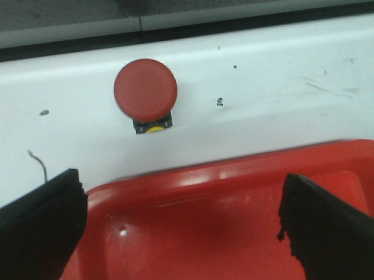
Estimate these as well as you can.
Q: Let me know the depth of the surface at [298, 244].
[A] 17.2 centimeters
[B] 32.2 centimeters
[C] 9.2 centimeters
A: [C]
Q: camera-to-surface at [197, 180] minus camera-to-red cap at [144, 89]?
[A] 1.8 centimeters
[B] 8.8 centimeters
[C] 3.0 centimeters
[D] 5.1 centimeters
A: [C]
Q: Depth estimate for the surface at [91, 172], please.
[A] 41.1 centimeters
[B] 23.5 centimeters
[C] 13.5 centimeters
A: [B]
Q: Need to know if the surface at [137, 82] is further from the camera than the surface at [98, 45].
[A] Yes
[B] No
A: [B]
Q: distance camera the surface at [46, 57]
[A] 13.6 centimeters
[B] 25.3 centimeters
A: [B]
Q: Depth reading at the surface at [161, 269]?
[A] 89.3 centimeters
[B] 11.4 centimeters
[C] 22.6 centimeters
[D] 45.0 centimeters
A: [C]
